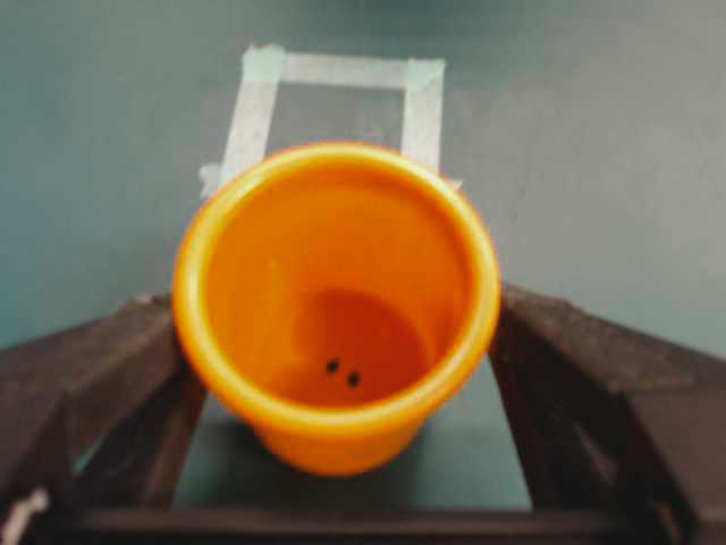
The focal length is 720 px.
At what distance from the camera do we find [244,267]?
0.142m

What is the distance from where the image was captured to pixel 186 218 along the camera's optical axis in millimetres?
204

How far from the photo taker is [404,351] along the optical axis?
0.166 metres

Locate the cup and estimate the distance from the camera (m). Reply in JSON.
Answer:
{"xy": [336, 307], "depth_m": 0.165}

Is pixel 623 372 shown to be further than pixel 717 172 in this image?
No

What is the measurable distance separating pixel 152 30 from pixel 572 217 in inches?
5.92

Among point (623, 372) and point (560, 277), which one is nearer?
point (623, 372)

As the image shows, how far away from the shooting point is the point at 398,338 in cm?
16.6

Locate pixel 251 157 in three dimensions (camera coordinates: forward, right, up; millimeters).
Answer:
(215, -29, 33)

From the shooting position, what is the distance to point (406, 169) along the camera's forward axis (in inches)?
5.37

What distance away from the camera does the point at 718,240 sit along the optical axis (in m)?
0.202

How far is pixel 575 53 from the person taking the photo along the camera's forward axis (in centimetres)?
23.8

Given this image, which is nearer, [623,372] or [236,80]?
[623,372]

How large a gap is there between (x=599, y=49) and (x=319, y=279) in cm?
14.1

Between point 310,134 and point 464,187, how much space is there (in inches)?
1.95

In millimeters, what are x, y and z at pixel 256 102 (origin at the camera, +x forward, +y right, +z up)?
(226, -29, 51)

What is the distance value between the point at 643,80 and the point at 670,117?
0.017m

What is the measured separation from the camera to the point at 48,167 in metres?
0.213
